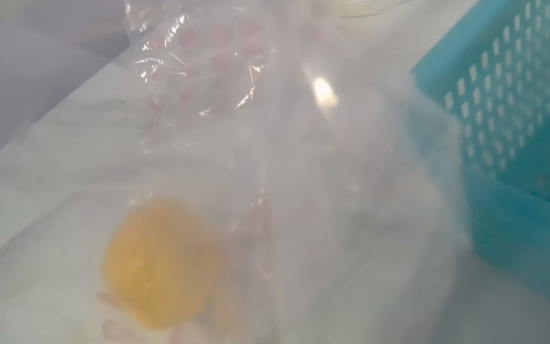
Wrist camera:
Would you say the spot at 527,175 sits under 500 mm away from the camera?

yes

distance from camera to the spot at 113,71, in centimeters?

about 52.5 cm

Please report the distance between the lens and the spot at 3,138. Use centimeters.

about 53.8 cm

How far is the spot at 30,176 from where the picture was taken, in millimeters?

about 425 mm

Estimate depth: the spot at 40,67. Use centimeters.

about 53.7 cm

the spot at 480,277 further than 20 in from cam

no

